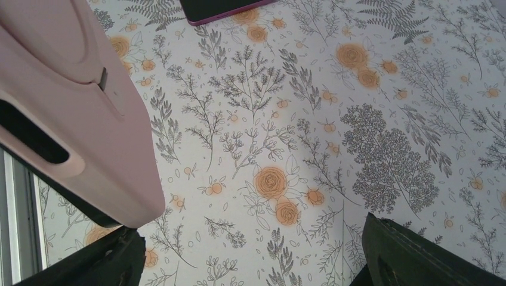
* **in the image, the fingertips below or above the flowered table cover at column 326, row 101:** below
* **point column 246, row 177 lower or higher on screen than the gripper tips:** higher
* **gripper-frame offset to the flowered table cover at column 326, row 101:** right: 8.8 cm, down: 2.4 cm, forward: 27.0 cm
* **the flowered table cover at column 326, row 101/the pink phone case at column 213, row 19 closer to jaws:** the flowered table cover
